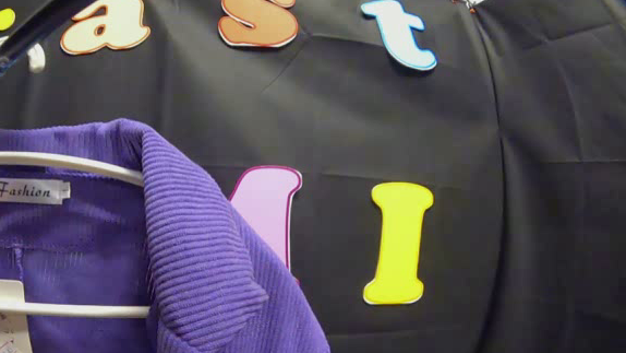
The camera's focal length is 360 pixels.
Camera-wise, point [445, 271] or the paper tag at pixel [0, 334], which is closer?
the paper tag at pixel [0, 334]
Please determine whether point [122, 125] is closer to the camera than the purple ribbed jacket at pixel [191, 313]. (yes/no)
no
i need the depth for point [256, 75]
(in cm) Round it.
76 centimetres
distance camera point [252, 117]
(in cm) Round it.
73 centimetres
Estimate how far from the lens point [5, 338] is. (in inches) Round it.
5 inches
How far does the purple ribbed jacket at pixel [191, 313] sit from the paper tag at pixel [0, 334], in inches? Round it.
6 inches
